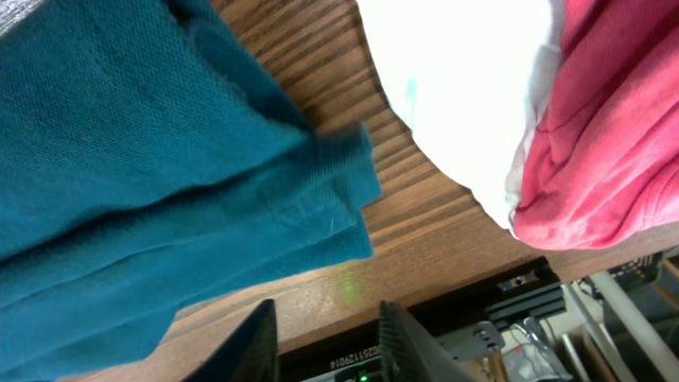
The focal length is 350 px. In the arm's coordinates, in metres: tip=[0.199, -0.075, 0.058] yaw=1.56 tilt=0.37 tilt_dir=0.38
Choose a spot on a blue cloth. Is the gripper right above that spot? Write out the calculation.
Blue cloth: pixel (180, 197)
Where the gripper would land: (317, 194)
Gap right in the image ≈ -0.051 m
Gap up in the image ≈ -0.001 m
Image right, in the arm's axes = (cos(yaw), sin(yaw)) = (cos(1.56), sin(1.56)) = (0.011, 1.000)
Image up, in the arm's axes = (-sin(yaw), cos(yaw)) = (-1.000, 0.011)
Move = gap right × image right + gap up × image up = -0.051 × (0.011, 1.000) + (-0.001) × (-1.000, 0.011) = (0.000, -0.051) m
New position = tip + move = (0.199, -0.075) + (0.000, -0.051) = (0.199, -0.126) m
Distance to move = √(0.000² + (-0.051)²) = 0.051 m
Lined up (within 0.02 m)? 0.051 ≥ 0.02, so no
